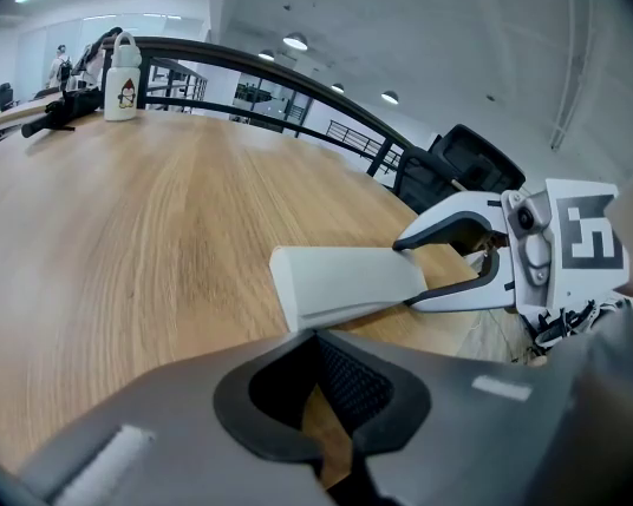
Please report the distance between the lens and the spot at pixel <424, 176>. No need to be exact.
23 inches
What's the depth of the spot at pixel <210, 201> in this frame? No need to be exact.
7 inches
Which is nearer to the camera, would you say: the spot at pixel <337, 140> or the spot at pixel <213, 171>?
The spot at pixel <213, 171>
Depth-wise, which is further back, the spot at pixel <419, 132> or the spot at pixel <448, 268>?
The spot at pixel <419, 132>
